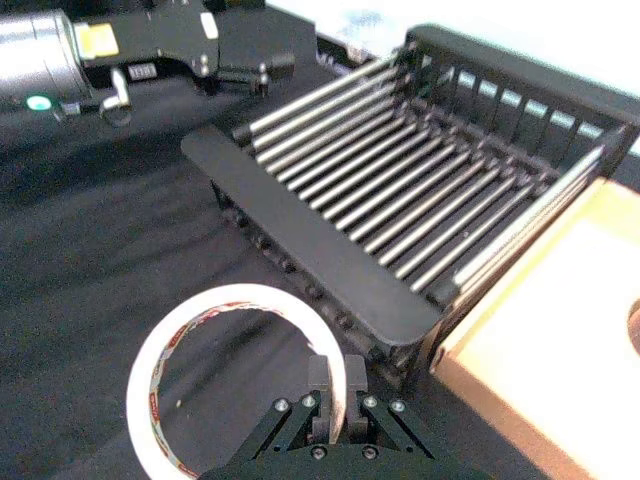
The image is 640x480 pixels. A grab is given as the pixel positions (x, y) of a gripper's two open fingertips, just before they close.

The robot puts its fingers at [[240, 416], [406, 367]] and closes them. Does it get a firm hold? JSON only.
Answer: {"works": false, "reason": "finger_hits_object"}

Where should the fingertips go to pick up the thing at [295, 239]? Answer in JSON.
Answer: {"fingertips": [[224, 259], [351, 231]]}

